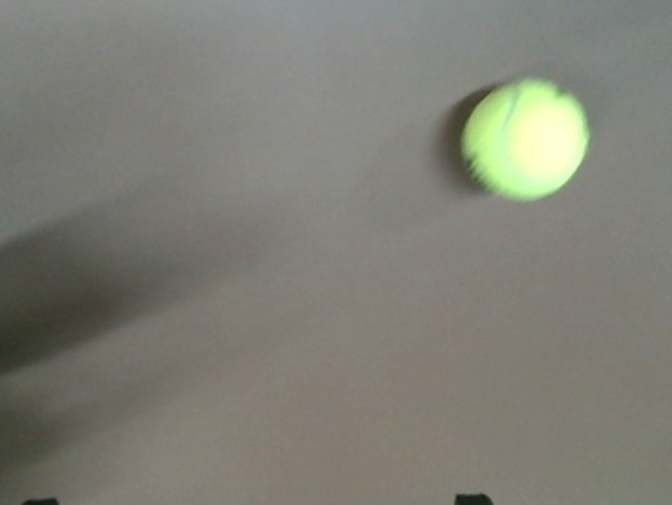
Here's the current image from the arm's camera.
Input: What distance is the ball at x=524, y=138 from the camera at (cm)? Just the number.
Output: 37.4
Input: What distance is point x=130, y=11 from the camera at (cm)? Just the number.
Output: 35.1
Input: For my depth test, please say which of point x=147, y=35 and point x=622, y=71 is the farther object.
Output: point x=622, y=71
Input: Estimate the camera's range to point x=78, y=135. Give it in cm. Just the number.
Output: 36.8
Input: the depth at point x=507, y=59 (cm)? Just the number.
Output: 41.3
